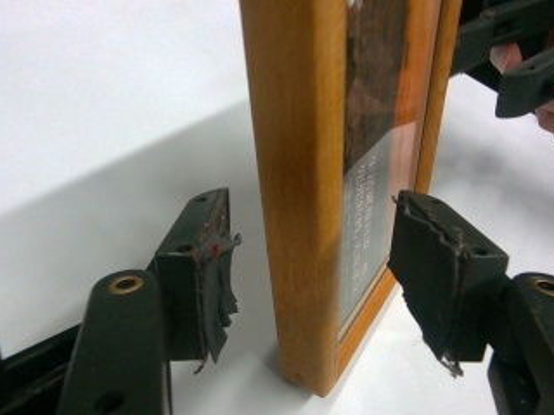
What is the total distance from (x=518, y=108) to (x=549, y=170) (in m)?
0.245

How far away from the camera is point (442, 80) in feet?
0.541

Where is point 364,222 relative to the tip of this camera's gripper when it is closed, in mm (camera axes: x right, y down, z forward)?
(16, -3, 1)

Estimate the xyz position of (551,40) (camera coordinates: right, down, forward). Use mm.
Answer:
(162, -98, 219)

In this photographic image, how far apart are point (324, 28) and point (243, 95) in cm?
22.6

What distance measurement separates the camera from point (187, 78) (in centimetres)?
27.4

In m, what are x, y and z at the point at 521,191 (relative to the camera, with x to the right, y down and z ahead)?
(0.213, -0.014, 0.324)

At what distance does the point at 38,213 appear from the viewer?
0.172 meters

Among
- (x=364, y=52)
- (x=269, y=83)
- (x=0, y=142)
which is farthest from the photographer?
(x=0, y=142)

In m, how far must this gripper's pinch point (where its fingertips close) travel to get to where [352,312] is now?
0.042

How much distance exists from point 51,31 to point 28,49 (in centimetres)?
2.7

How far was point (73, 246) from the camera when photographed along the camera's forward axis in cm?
16.7

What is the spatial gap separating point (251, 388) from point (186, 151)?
0.453 ft

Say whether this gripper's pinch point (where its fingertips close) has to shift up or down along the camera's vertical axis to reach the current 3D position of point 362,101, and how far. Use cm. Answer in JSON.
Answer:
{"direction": "up", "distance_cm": 3.7}

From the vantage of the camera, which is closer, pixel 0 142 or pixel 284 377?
pixel 284 377

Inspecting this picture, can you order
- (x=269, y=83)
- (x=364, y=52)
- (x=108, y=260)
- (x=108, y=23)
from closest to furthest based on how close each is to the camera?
(x=269, y=83), (x=364, y=52), (x=108, y=260), (x=108, y=23)

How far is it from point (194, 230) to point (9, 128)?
173 mm

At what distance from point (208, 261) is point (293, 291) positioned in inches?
1.17

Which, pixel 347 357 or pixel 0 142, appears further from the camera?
pixel 0 142

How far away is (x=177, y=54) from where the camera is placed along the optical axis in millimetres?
290

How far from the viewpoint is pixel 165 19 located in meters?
0.318

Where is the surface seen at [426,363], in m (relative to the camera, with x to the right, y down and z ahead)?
(0.074, 0.077, 0.184)

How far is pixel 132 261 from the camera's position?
0.561ft

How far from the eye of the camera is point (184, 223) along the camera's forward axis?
0.280 ft

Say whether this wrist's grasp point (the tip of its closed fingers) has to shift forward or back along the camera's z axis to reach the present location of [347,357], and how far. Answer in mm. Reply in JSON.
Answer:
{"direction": "forward", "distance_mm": 38}

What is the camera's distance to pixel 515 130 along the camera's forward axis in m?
0.405
